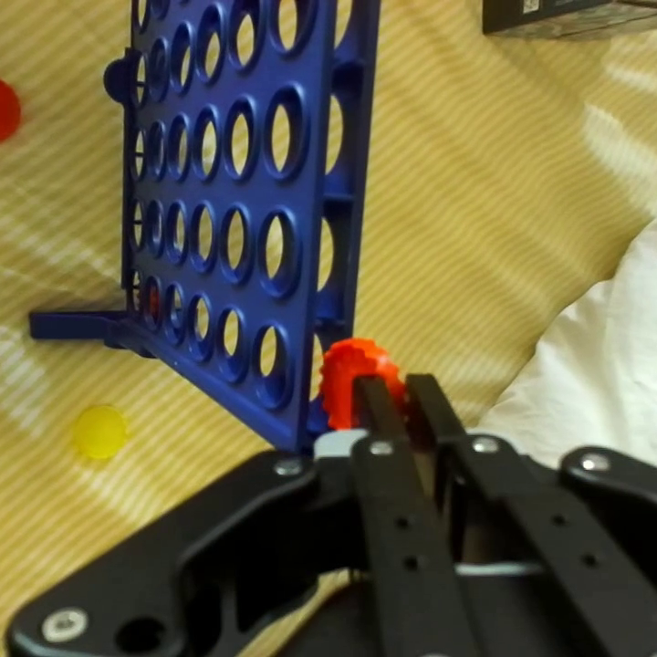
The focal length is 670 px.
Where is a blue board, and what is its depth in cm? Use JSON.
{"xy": [210, 199], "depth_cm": 24.3}
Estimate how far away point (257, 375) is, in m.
0.218
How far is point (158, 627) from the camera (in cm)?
8.7
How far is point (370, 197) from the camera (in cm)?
45.0
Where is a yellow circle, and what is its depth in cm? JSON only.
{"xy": [100, 425], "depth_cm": 39.9}
